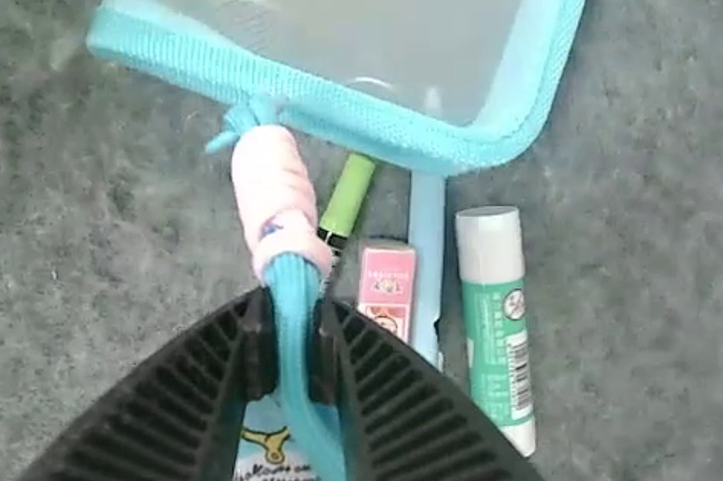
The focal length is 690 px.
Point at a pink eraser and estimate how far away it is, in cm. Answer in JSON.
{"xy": [387, 258], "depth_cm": 21.0}
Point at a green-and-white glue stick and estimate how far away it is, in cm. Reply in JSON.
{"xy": [489, 232], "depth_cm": 21.4}
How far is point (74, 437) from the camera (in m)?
0.09
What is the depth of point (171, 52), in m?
0.19
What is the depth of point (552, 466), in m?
0.24
